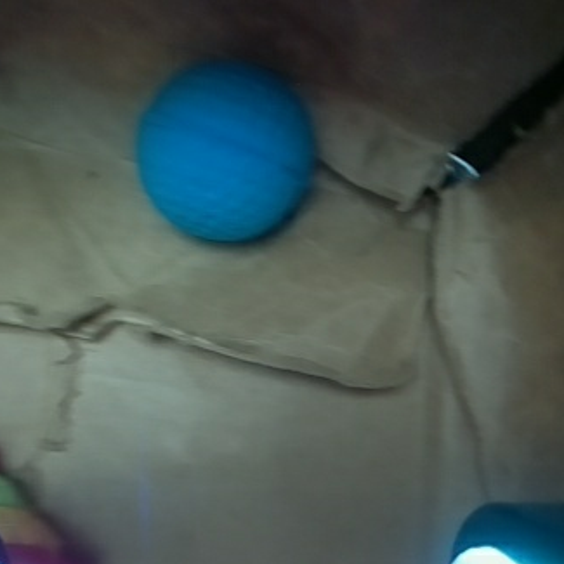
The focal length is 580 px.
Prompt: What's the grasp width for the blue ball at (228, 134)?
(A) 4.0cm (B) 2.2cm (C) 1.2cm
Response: (A) 4.0cm

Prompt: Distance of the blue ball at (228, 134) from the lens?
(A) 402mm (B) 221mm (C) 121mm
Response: (C) 121mm

